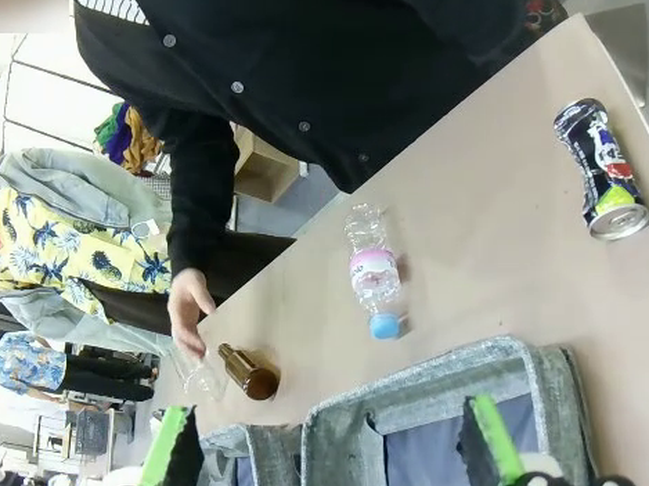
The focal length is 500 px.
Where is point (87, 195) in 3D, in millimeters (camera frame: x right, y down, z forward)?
(-613, -128, 1190)

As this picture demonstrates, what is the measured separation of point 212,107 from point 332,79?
0.17 metres

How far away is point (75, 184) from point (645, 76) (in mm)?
1663

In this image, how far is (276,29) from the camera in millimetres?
513

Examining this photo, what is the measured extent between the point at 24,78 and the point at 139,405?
373.0 centimetres

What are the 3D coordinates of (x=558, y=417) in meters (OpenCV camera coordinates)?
(0.155, 0.113, 0.290)

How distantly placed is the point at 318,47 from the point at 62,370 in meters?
4.43

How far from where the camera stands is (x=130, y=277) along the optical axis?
1.22 metres

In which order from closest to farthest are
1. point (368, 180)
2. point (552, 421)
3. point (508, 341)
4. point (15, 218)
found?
point (552, 421) < point (508, 341) < point (368, 180) < point (15, 218)

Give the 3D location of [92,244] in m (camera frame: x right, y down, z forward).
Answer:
(-0.596, -0.002, 1.184)

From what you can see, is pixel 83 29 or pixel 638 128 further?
pixel 83 29

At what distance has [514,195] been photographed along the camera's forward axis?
18.33 inches

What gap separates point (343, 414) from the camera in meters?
0.52

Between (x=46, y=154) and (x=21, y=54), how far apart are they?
14.401 feet

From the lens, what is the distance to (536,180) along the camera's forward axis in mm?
446

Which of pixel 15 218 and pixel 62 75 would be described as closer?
pixel 15 218

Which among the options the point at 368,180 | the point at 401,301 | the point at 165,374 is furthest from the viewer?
the point at 165,374

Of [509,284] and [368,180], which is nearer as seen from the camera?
[509,284]

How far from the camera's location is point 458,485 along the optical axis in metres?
0.41

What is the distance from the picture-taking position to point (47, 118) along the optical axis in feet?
15.79

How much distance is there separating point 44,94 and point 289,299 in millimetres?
5224

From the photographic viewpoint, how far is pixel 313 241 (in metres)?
0.78

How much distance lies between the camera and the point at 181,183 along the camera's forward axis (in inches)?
32.44
